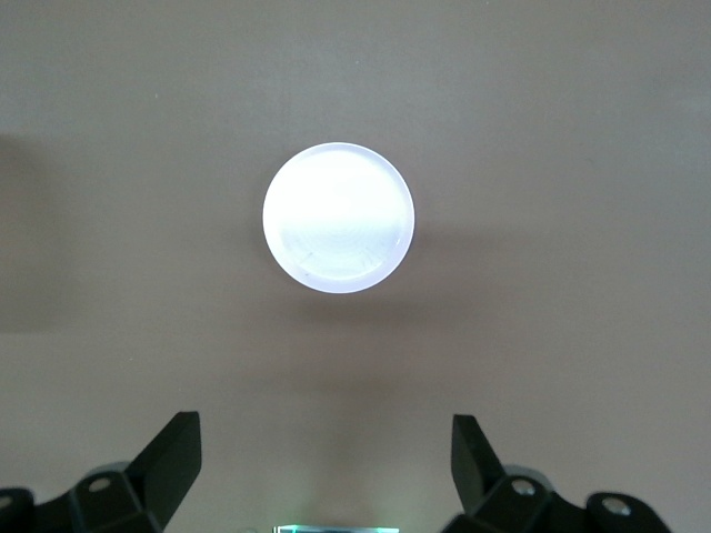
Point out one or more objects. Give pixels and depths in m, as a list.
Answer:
- pale pink plate (339, 217): 0.537 m

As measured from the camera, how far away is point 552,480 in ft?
2.073

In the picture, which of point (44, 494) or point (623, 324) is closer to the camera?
point (623, 324)

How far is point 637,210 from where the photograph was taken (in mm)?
541

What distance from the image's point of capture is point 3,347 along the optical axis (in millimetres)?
584

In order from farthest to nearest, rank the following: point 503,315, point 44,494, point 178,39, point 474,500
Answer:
1. point 44,494
2. point 503,315
3. point 178,39
4. point 474,500

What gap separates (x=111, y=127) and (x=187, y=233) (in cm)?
15.3

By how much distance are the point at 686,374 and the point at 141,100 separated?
2.628 ft

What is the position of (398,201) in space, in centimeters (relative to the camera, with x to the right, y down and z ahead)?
(4.9, -8.2, 52.8)

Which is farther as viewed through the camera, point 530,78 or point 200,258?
point 200,258

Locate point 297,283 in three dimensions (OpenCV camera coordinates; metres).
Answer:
(-0.080, 0.020, 0.564)

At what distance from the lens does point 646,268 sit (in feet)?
1.832

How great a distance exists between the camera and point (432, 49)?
49.7 cm

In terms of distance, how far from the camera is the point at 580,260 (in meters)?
0.556

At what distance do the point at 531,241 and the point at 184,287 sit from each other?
455 millimetres

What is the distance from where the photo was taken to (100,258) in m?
0.555

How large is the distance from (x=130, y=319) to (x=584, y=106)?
0.639 metres

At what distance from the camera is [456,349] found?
584 millimetres
